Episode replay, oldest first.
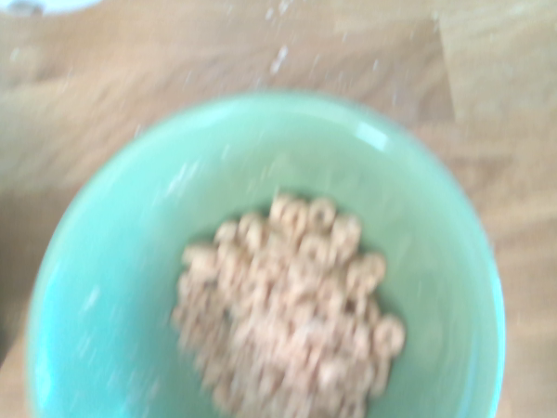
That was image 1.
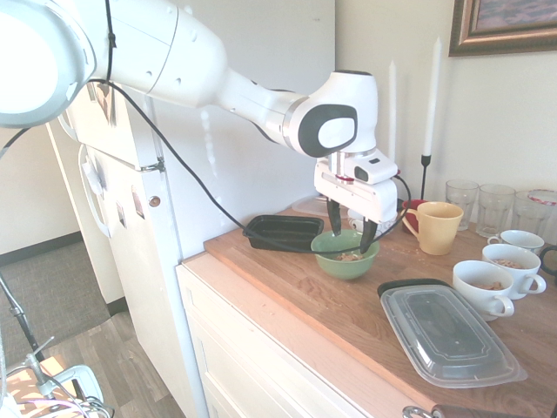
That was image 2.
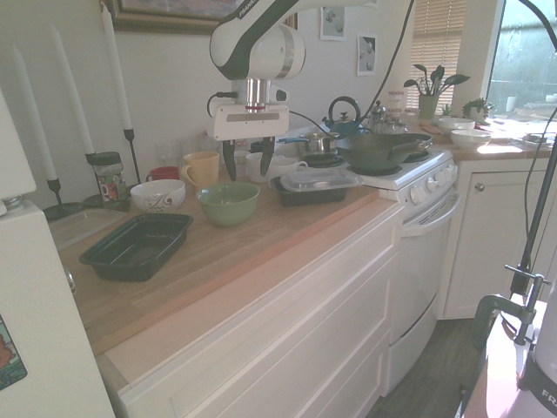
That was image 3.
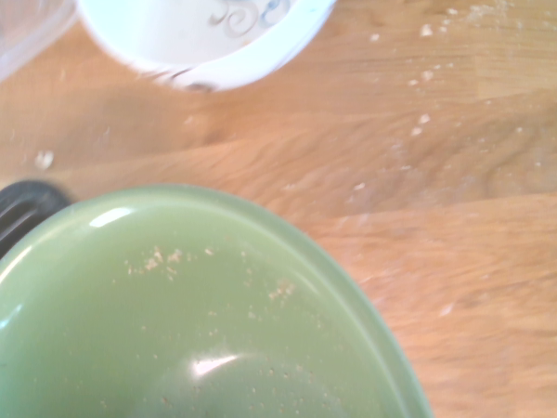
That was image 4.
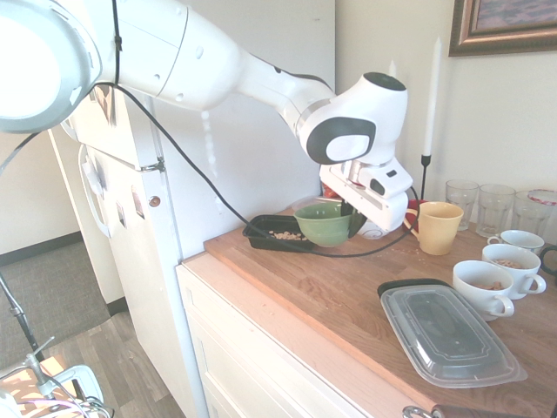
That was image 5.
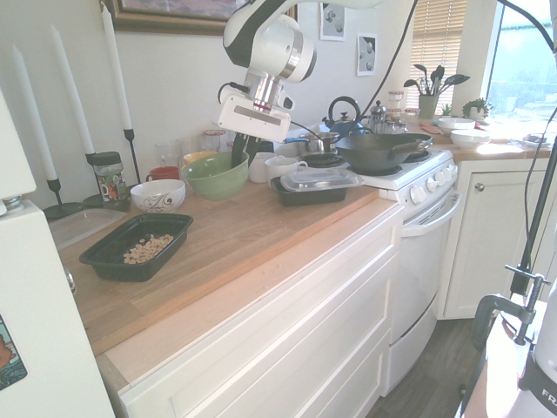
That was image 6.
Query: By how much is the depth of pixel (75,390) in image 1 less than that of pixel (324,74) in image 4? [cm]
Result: 10.1 cm
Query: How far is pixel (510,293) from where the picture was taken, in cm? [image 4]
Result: 25.4 cm
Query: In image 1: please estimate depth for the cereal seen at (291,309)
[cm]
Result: 22.4 cm
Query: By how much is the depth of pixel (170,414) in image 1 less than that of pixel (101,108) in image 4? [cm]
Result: 11.2 cm
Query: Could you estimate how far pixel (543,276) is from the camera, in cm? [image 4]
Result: 25.1 cm
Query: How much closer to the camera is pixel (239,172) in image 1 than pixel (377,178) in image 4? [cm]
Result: 5.8 cm
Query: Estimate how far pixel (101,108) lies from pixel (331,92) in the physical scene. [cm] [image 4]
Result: 14.0 cm
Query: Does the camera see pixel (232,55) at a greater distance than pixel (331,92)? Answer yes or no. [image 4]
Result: no
